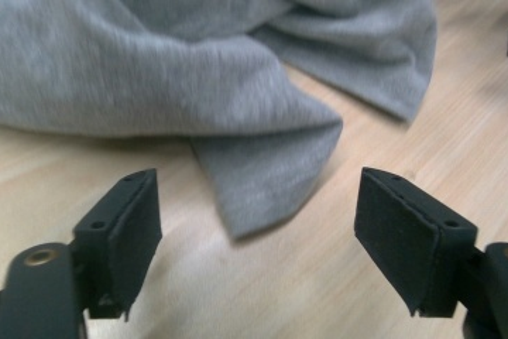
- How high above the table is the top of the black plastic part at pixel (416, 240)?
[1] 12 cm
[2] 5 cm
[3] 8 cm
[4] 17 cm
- [2]
